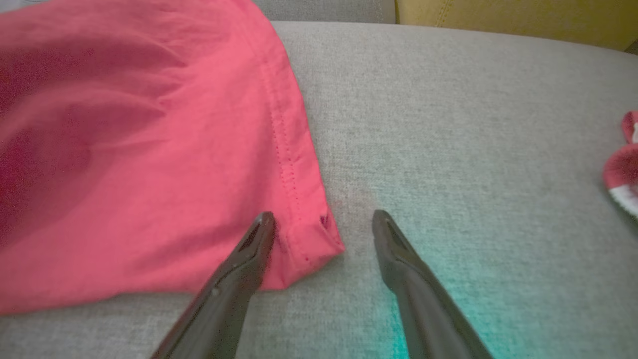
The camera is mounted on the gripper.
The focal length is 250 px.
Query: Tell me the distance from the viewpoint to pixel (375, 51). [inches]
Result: 6.5 in
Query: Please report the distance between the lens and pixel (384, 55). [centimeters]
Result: 16.2 cm
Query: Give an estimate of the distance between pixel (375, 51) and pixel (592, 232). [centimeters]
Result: 15.4 cm
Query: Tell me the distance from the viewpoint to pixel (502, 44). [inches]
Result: 6.8 in
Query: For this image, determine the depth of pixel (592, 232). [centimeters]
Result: 10.0 cm
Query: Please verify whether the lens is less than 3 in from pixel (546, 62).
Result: no
